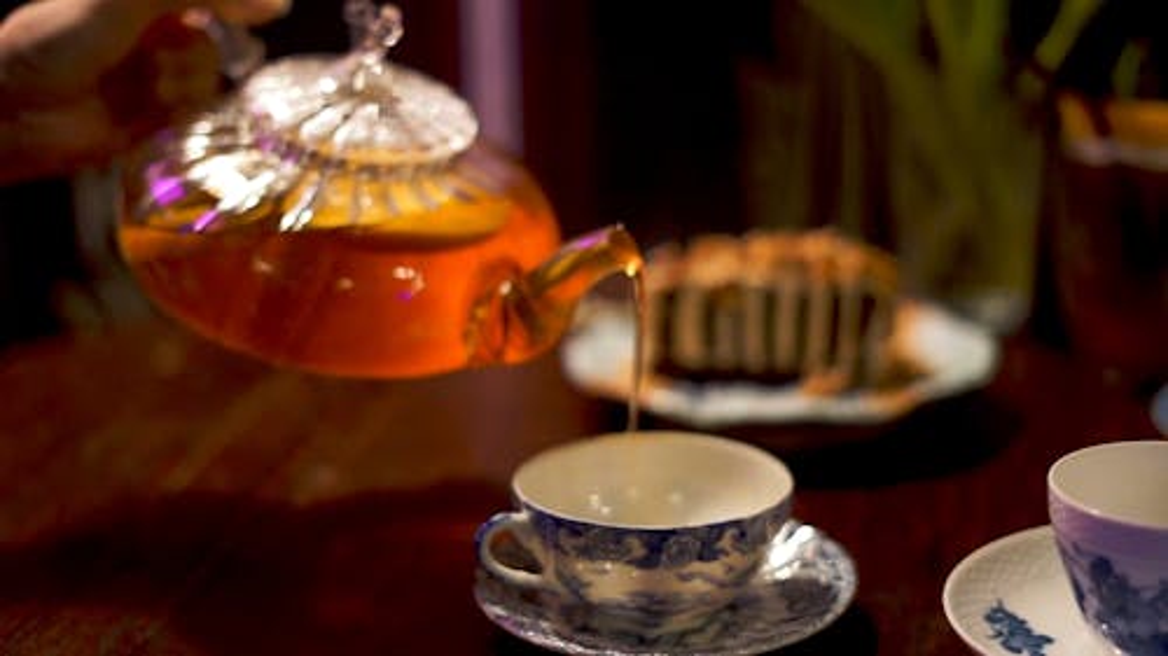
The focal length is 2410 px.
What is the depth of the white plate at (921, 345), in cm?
90.5
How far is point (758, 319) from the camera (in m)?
0.914
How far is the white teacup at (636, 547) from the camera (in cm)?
68.6
